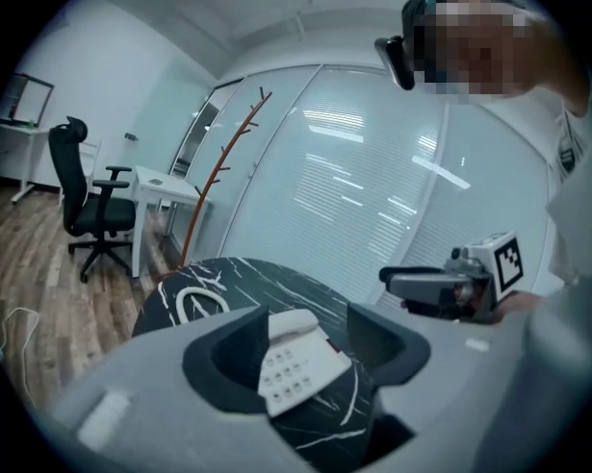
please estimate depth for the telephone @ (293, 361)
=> Maybe 8.5 inches.
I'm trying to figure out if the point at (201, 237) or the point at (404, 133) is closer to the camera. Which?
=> the point at (404, 133)
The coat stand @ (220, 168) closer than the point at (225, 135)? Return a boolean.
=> True
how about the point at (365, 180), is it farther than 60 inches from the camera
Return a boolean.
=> False
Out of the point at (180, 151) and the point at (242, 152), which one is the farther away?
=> I'd go with the point at (180, 151).
